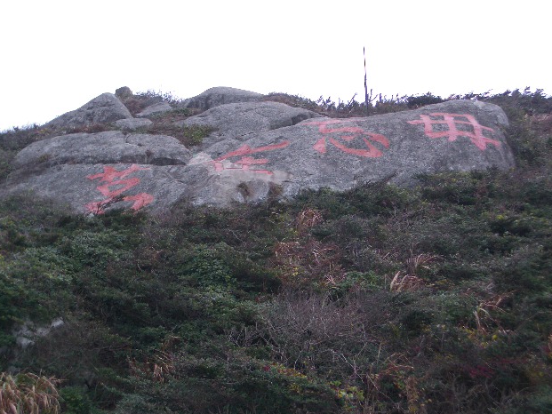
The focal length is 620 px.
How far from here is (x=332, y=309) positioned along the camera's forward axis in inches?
284

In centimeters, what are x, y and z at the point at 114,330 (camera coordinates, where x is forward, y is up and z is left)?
(811, -162, 213)

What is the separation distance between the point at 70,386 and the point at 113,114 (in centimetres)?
1381

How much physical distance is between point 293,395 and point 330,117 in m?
12.1

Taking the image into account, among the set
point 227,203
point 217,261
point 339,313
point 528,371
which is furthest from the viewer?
point 227,203

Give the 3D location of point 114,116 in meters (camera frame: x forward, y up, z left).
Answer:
(19.49, 2.85, 5.11)

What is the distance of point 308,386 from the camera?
234 inches

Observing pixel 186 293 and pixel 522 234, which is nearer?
pixel 186 293

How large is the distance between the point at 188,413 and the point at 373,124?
33.5ft

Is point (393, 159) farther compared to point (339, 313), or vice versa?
point (393, 159)

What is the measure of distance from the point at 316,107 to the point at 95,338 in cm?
1279

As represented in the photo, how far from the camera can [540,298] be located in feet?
22.0

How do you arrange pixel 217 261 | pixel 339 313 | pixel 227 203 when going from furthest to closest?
1. pixel 227 203
2. pixel 217 261
3. pixel 339 313

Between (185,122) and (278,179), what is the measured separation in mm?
5508

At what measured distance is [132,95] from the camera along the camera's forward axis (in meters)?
24.5

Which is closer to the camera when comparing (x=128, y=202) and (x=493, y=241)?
(x=493, y=241)

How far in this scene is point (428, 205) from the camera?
11.6 m

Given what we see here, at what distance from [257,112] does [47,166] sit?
5.66 metres

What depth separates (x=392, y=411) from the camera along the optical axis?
18.9 feet

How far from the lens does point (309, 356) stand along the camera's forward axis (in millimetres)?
6542

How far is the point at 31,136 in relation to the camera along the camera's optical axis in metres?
18.4

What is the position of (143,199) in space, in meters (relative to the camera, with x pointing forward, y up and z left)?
(13.13, 0.16, 2.82)

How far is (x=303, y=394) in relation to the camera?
595 cm
